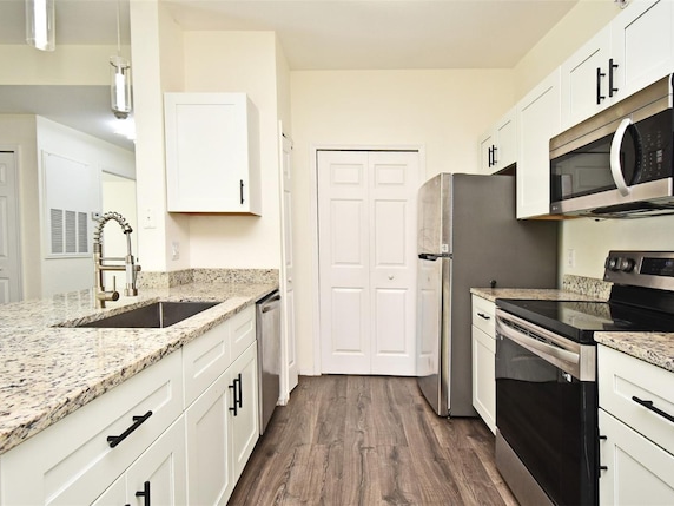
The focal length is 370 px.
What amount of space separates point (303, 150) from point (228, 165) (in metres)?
1.04

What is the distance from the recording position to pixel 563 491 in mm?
1269

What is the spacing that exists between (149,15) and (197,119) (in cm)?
68

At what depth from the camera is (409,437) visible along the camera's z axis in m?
2.29

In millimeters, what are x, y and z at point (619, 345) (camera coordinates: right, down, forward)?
(849, 276, 1079)

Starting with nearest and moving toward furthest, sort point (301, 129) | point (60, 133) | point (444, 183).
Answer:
1. point (444, 183)
2. point (301, 129)
3. point (60, 133)

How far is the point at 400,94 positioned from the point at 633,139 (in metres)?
2.29

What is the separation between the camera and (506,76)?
3.20 meters

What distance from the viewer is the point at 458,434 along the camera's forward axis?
2.31 meters

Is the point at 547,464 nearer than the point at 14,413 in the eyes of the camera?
No

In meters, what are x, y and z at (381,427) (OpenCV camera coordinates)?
(0.29, 1.14, 2.41)

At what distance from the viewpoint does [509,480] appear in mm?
1730

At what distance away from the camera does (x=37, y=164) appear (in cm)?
384

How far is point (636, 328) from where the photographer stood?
1.20m

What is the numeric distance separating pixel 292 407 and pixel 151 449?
1.85 m

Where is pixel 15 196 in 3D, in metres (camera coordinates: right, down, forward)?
(-3.21, -0.57, 3.81)

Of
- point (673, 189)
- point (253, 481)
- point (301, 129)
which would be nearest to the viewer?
point (673, 189)

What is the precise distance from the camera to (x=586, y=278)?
2.09 metres

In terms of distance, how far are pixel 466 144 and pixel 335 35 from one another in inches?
56.0

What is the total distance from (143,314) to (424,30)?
259cm

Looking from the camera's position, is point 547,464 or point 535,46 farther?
point 535,46

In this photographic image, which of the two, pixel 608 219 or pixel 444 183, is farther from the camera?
pixel 444 183

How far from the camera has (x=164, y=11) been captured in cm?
242
